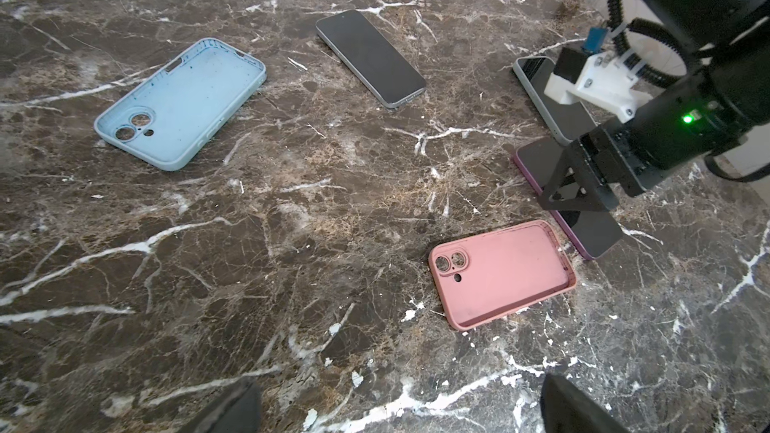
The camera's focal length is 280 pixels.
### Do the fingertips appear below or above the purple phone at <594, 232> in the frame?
Below

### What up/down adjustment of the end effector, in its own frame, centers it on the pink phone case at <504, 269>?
69 millimeters down

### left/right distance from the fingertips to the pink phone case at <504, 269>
106 millimeters right

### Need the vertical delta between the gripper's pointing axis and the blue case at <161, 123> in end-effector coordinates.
56 millimeters up

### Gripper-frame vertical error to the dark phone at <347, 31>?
140 millimeters up

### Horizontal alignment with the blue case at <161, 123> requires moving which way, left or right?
Left

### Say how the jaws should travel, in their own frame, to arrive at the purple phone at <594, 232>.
228 millimeters right, 58 millimeters down and 230 millimeters forward

